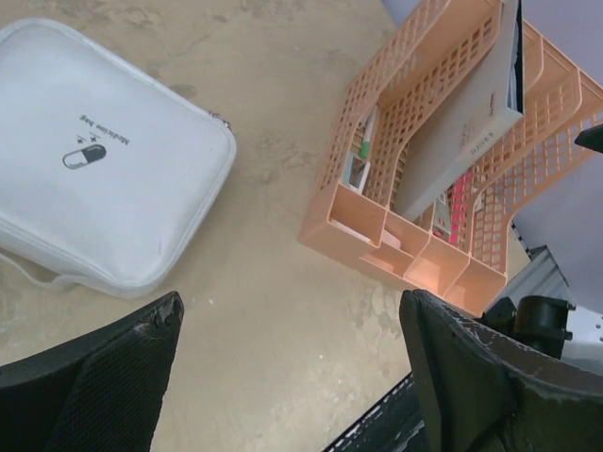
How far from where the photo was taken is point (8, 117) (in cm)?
39.2

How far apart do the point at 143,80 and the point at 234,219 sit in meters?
0.20

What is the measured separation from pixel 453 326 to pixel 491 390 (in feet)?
0.09

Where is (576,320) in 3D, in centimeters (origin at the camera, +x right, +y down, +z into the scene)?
(38.6, 13.3, 54.5)

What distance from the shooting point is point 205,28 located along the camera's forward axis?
2.114 feet

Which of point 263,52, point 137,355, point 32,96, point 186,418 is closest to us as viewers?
point 137,355

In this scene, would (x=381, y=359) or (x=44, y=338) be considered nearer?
(x=44, y=338)

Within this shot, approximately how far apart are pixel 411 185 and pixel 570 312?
29.0cm

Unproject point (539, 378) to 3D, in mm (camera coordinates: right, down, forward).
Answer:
(43, 28, 70)

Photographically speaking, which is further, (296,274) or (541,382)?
(296,274)

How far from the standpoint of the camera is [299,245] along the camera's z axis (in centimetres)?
58.7

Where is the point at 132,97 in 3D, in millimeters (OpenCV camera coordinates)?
(-185, -141, 453)

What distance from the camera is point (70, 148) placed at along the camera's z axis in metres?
0.41

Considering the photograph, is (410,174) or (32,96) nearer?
(32,96)

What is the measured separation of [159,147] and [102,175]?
0.217ft

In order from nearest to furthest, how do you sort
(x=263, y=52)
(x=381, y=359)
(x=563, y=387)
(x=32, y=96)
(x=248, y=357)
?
(x=563, y=387), (x=32, y=96), (x=248, y=357), (x=381, y=359), (x=263, y=52)

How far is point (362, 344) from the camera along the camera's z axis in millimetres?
577

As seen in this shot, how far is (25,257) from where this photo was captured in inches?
15.60

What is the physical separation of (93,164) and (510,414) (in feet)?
1.41

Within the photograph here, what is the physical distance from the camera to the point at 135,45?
1.901 ft

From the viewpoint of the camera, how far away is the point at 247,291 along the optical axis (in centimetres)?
53.0

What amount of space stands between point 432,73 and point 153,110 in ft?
1.36

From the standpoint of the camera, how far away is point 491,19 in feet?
1.71
